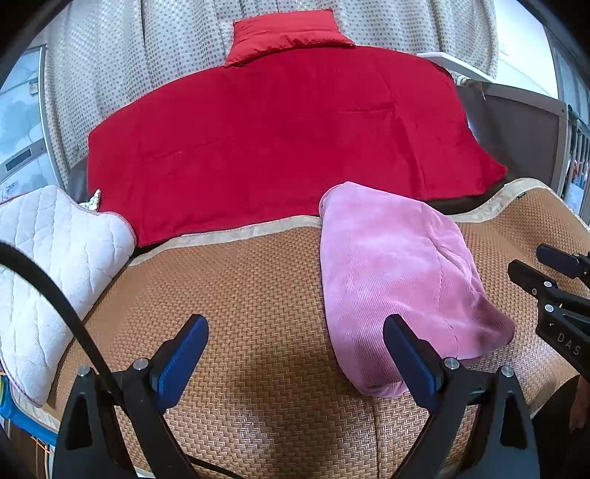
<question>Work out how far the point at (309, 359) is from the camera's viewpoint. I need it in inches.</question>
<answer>~9.2 inches</answer>
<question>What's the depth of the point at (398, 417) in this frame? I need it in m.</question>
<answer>~0.163 metres</answer>
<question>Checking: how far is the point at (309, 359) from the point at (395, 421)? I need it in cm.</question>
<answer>~12.0 centimetres</answer>
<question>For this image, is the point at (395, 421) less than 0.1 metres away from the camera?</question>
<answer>no</answer>
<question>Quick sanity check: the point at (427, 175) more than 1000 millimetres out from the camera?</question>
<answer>no</answer>
